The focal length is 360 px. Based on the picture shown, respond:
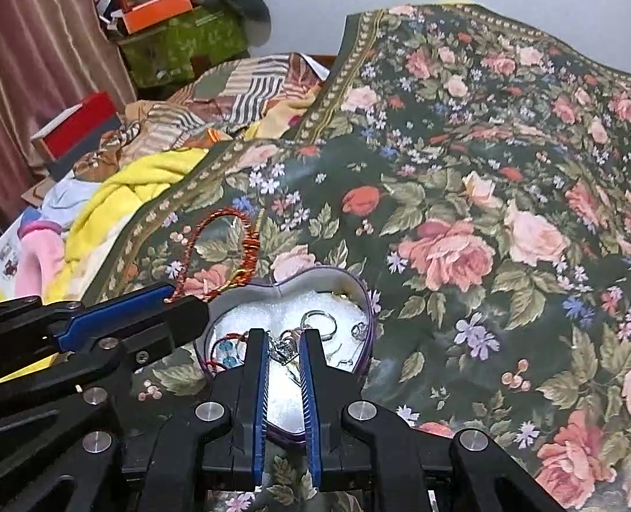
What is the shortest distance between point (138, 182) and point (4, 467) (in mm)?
444

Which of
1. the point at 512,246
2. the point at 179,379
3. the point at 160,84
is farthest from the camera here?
the point at 160,84

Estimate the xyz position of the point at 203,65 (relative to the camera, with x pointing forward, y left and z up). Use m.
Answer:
(1.072, 0.367, 0.655)

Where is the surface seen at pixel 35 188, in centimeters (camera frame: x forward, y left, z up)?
(98.0, 97.6, 24.2)

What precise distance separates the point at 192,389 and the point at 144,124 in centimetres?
81.9

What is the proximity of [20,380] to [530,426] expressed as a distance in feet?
0.770

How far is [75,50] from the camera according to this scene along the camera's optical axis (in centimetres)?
120.0

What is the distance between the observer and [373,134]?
46.4cm

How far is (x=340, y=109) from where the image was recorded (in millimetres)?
483

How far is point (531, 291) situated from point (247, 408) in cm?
19.2

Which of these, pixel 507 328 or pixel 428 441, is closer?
pixel 428 441

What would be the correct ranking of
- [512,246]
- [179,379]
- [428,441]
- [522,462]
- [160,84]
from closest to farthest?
1. [428,441]
2. [522,462]
3. [179,379]
4. [512,246]
5. [160,84]

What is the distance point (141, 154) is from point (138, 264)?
545mm

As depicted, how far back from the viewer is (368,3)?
47.75 inches

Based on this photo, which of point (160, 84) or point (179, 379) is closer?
point (179, 379)

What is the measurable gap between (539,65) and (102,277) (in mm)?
755

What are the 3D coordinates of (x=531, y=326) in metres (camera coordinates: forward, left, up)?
(0.182, -0.127, -0.041)

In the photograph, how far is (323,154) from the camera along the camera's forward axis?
316 mm

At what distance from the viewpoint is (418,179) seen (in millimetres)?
263

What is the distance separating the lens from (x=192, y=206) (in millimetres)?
300

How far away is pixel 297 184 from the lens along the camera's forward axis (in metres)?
0.304

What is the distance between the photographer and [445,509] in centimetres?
6.0

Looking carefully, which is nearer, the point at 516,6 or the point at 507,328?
the point at 507,328
